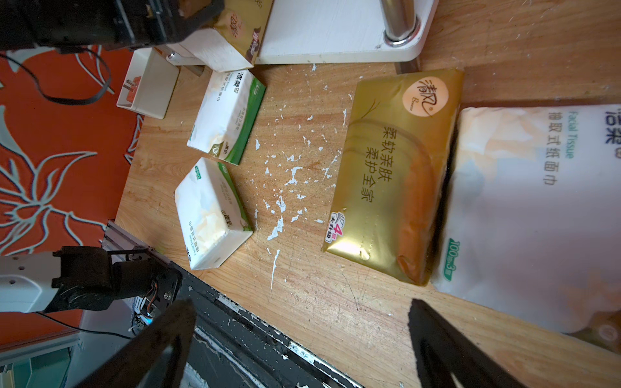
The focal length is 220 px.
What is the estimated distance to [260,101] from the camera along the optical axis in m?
0.375

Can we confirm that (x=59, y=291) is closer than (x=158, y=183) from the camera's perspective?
Yes

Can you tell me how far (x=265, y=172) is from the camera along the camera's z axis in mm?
342

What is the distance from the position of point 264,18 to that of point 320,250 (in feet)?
0.971

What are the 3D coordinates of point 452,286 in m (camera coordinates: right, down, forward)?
(0.104, 0.063, 0.152)

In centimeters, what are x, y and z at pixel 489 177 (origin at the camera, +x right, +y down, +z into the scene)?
(13.0, -0.8, 15.2)

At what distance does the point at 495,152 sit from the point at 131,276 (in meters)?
0.538

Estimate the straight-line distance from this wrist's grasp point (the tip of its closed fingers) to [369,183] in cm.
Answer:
10.9

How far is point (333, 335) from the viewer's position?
0.240 m

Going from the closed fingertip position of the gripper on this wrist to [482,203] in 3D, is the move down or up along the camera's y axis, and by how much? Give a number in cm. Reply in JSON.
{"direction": "up", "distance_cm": 4.1}

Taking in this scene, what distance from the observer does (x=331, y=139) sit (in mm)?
291

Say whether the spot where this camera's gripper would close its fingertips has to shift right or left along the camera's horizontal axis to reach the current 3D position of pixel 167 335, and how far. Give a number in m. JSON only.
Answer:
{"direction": "left", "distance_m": 0.049}

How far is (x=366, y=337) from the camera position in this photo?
0.730 ft

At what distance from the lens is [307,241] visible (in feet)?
0.915

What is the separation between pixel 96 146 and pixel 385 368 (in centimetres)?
78.9

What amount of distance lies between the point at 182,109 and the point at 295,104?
0.338 metres

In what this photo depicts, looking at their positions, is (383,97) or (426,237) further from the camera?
(383,97)

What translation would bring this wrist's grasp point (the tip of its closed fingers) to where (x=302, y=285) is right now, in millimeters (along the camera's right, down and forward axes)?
(-2, 61, 176)

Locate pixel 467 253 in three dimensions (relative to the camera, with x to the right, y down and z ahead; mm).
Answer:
(113, 41, 150)

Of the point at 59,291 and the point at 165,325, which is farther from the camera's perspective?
the point at 59,291

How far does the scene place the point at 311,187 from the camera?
0.293 m

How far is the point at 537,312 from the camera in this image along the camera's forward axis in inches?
5.04

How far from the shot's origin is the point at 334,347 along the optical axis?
9.32 inches

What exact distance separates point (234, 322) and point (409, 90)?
0.348 metres

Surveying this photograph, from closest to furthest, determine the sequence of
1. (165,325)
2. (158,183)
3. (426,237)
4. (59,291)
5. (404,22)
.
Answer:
(165,325) < (426,237) < (404,22) < (59,291) < (158,183)

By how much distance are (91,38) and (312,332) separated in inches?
14.01

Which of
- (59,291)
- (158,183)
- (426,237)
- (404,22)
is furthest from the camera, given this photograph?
(158,183)
